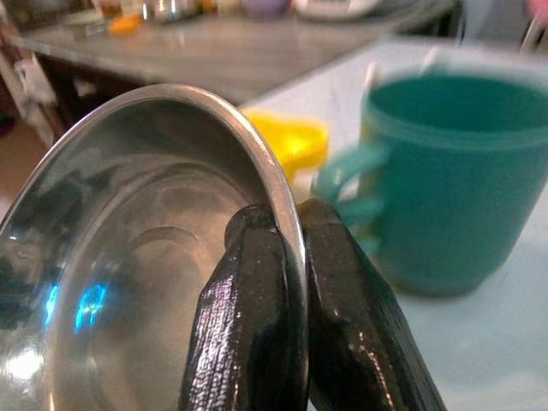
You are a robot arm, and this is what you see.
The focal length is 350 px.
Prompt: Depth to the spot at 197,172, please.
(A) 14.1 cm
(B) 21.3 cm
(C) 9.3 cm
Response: A

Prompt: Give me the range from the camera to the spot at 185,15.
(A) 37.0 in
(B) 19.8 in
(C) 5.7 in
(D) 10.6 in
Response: A

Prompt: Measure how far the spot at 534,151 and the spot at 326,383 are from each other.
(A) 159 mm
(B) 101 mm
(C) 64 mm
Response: B

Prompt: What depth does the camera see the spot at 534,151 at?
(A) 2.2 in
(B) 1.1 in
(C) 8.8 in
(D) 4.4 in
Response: D

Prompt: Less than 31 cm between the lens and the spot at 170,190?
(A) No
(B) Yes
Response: B

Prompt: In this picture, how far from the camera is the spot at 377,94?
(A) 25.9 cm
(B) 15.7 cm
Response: B

